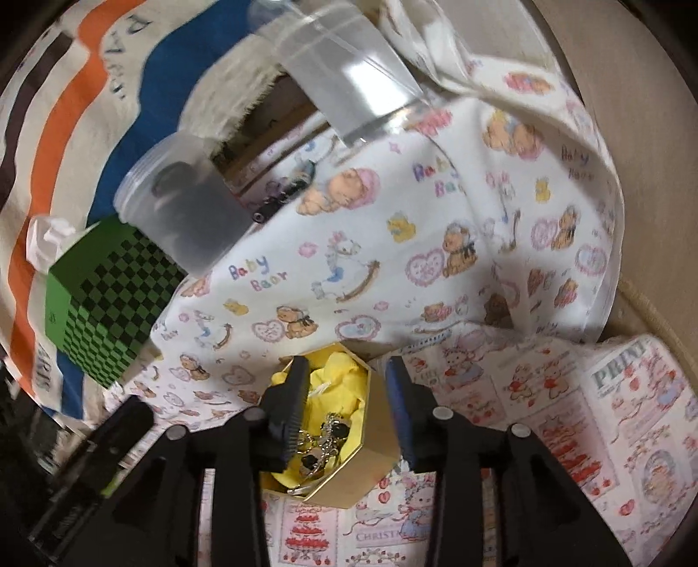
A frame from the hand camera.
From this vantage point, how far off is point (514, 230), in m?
0.139 m.
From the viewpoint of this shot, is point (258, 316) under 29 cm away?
Yes.
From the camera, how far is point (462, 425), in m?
0.070 m.
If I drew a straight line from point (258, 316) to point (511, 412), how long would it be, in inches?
7.5 in.
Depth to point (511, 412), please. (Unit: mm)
130 mm.
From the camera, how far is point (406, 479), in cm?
12.8 cm.
